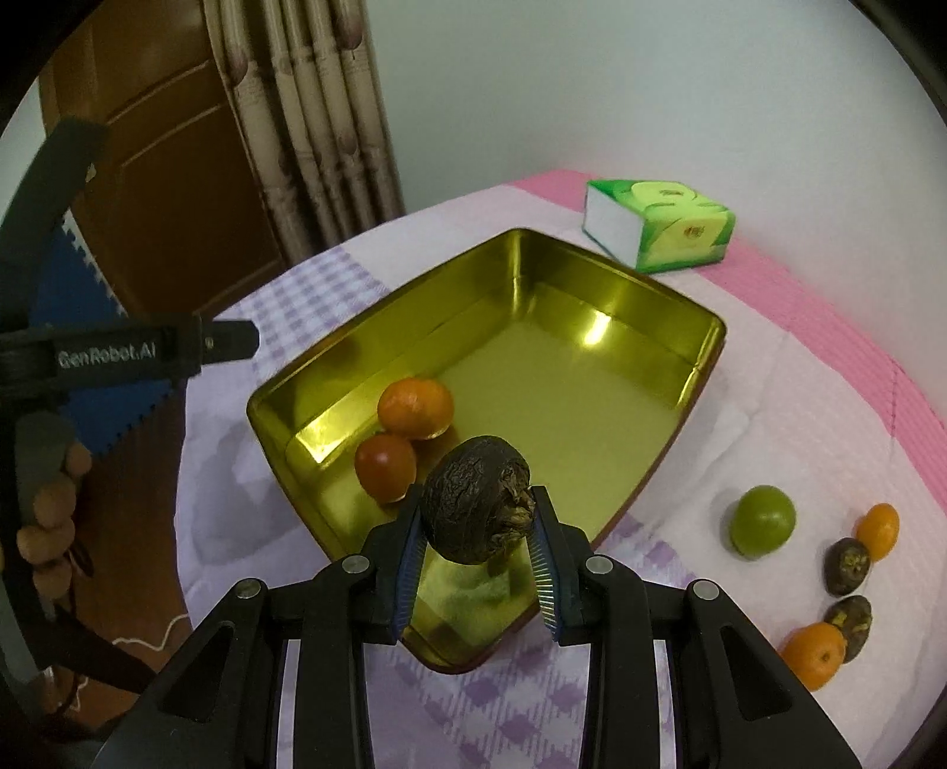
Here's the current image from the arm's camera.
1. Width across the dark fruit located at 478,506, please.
roughly 3.2 centimeters
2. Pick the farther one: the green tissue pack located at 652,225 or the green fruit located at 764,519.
the green tissue pack
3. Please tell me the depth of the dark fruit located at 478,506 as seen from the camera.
roughly 9.7 centimeters
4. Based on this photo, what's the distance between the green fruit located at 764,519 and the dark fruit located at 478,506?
roughly 14.4 centimeters
